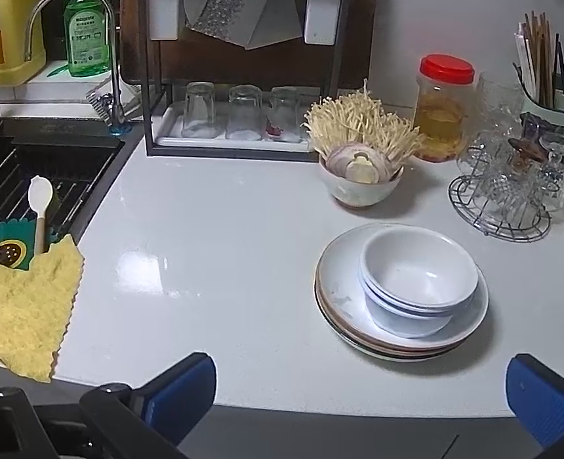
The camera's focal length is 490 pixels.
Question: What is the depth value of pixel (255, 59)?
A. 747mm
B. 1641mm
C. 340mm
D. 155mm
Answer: A

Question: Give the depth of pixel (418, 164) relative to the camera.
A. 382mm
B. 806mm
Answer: B

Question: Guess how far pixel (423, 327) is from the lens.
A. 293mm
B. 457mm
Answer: B

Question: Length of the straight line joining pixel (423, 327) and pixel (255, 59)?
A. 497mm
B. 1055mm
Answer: A

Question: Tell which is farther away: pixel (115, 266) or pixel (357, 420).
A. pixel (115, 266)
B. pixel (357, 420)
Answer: A

